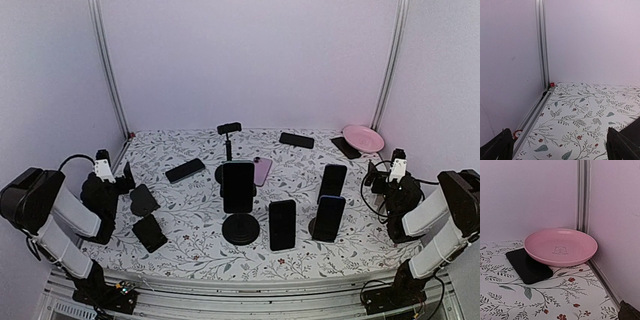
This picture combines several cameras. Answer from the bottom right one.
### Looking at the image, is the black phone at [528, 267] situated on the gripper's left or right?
left

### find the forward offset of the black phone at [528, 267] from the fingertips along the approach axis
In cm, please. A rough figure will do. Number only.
25

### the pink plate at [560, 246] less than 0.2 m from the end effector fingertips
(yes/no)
no

